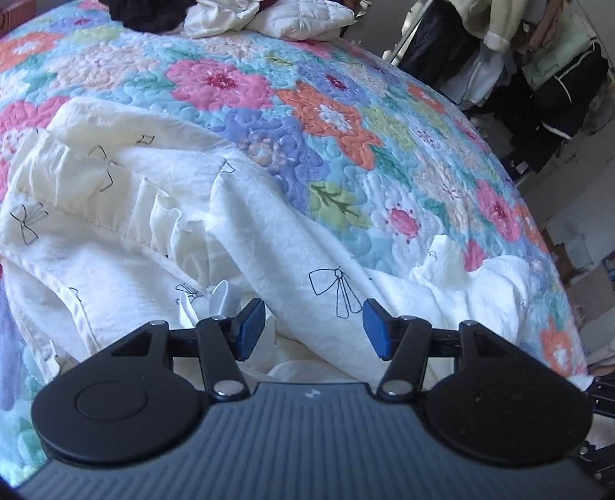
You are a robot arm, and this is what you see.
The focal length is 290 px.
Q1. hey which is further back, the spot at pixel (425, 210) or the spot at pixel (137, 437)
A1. The spot at pixel (425, 210).

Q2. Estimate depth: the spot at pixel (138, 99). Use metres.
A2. 0.251 m.

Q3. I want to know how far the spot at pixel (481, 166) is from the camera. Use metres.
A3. 0.613 m.

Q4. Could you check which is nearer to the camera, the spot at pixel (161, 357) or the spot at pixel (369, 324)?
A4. The spot at pixel (161, 357).

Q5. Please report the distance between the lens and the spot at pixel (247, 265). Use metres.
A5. 0.140 m.

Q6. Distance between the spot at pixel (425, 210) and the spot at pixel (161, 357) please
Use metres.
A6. 0.365 m.

